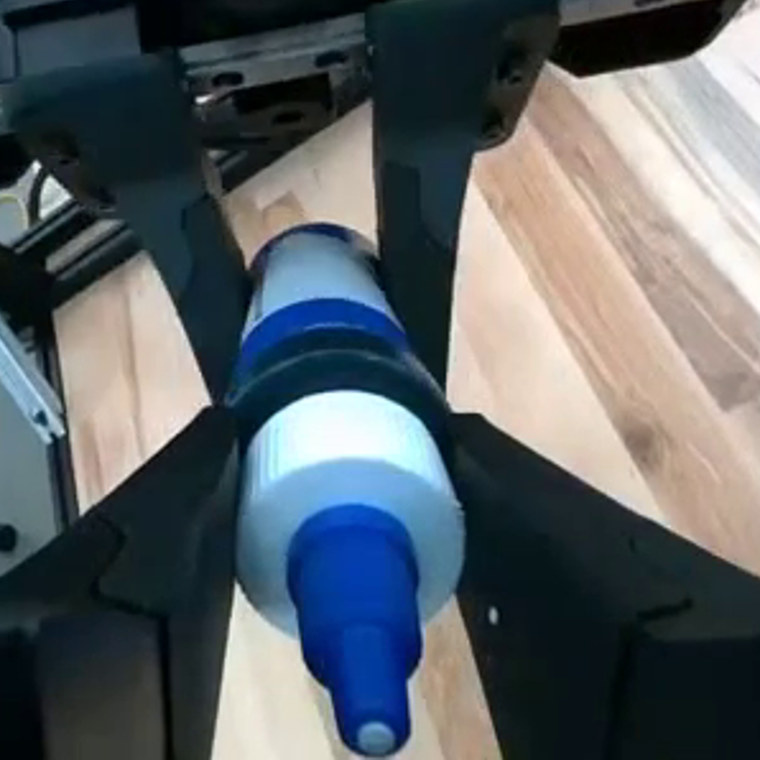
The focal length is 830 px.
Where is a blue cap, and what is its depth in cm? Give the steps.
Location: (350, 559)
Endpoints: (299, 634), (419, 628)
Apparent size = √((419 − 299)² + (634 − 628)²) = 120 px
Physical size ≈ 1.1 cm
Distance = focal length × physical size ÷ apparent size = 830 × 1.1 ÷ 120 = 7.6 cm
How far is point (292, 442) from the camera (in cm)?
9.3
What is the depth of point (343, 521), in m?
0.09
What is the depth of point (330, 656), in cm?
7.7
